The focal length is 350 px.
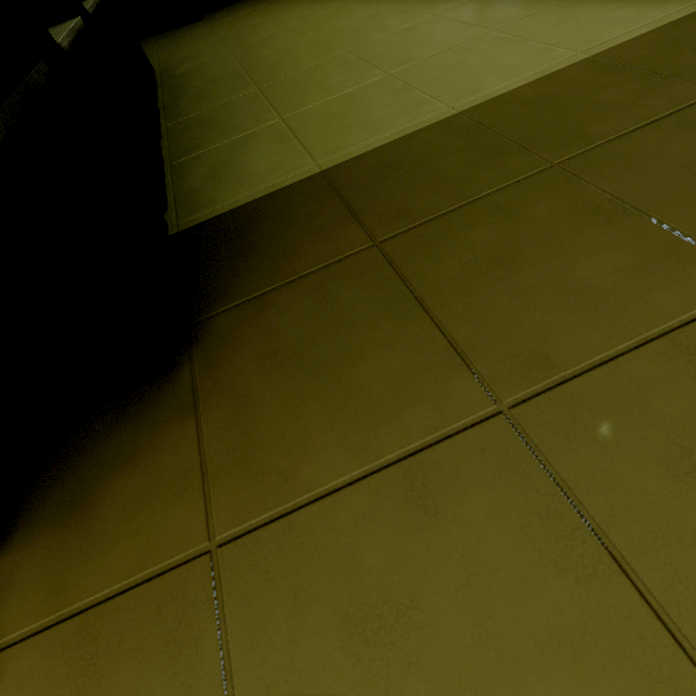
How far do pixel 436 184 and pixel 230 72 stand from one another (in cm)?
187

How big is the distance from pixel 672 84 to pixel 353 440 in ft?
4.37

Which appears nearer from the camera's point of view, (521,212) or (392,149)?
(521,212)

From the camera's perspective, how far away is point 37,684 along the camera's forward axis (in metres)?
0.48

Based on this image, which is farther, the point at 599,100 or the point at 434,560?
the point at 599,100

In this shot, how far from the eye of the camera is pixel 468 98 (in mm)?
1199

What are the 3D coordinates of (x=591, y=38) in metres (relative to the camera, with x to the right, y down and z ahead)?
(0.88, -1.12, 1.26)

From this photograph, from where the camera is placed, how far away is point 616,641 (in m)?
0.38

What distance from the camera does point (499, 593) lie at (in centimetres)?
43

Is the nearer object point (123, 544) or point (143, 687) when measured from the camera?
point (143, 687)

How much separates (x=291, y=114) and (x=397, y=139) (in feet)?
1.95

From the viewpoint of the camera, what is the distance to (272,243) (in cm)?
96

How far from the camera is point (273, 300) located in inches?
32.4

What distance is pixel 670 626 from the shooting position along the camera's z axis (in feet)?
1.25

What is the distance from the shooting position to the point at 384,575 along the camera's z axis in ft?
1.52

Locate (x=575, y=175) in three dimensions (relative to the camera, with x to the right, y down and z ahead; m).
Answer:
(0.55, -0.42, 0.84)

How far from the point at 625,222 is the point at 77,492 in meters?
1.20

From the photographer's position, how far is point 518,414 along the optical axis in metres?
0.55

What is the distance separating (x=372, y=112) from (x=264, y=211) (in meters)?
0.63

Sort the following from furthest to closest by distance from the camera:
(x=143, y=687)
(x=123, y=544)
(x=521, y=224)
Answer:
(x=521, y=224) → (x=123, y=544) → (x=143, y=687)

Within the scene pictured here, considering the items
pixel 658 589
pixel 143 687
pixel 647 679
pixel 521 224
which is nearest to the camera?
pixel 647 679

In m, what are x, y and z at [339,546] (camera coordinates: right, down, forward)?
(-0.01, 0.28, 0.50)

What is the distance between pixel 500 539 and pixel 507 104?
1.26 meters
